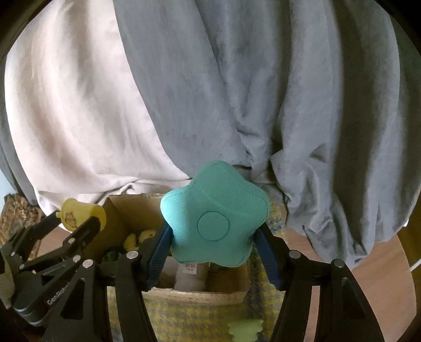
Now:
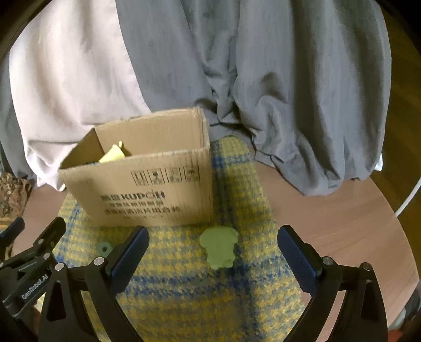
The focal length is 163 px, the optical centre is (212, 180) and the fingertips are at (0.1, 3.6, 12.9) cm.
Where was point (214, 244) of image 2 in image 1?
[240, 333]
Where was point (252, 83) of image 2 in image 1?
[298, 160]
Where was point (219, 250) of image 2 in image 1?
[244, 338]
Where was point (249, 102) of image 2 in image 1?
[291, 176]
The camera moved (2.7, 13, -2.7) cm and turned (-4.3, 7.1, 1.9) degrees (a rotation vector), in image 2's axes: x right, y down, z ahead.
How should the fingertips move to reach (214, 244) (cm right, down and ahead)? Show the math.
Same point in image 1: (240, 333)
Lens distortion: too large to triangulate
Depth by eye ≈ 20.9 cm
Right of the camera ≈ 0.3 cm
Down from the camera ≈ 8.6 cm
From the fingertips = (right, down, depth) - fingertips = (0.3, 8.6, 20.9) - (0.1, 3.6, 12.9) = (0.2, 5.0, 8.0) cm
Would the fingertips close on that exact spot? no
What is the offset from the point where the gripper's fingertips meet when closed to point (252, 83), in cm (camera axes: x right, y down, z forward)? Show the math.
Same point in image 1: (298, 160)
Lens distortion: too large to triangulate
Depth by eye ≈ 26.1 cm
Right of the camera ≈ 7.7 cm
Down from the camera ≈ -18.3 cm
From the fingertips = (right, down, depth) - fingertips = (7.7, -18.3, 26.1) - (0.1, 3.6, 12.9) = (7.6, -21.9, 13.2) cm
Would the fingertips close on that exact spot? no
